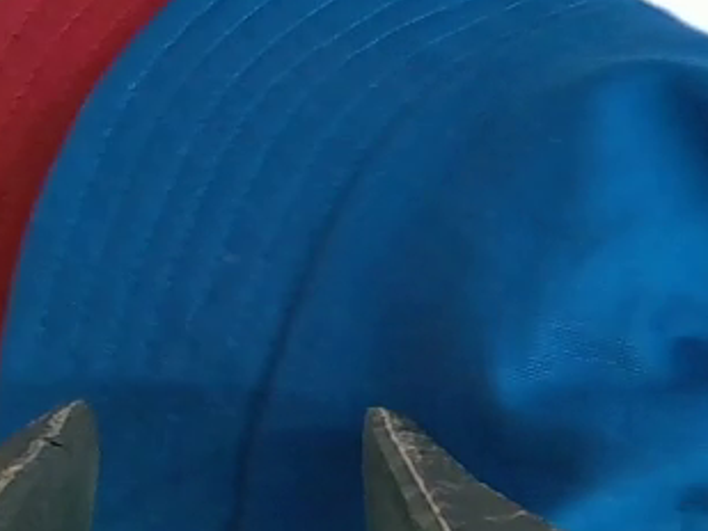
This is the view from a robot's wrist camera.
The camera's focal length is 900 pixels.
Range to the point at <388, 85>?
Around 6.9 in
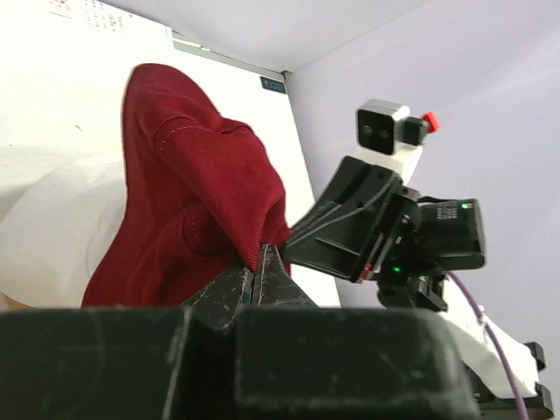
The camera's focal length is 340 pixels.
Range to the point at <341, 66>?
Around 36.2 in
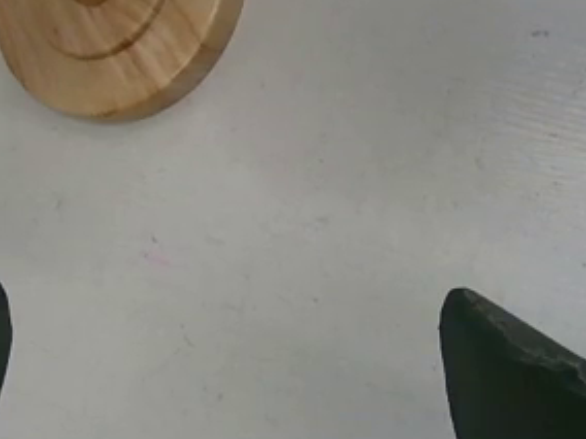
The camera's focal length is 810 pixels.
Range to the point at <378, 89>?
Around 15.2 in
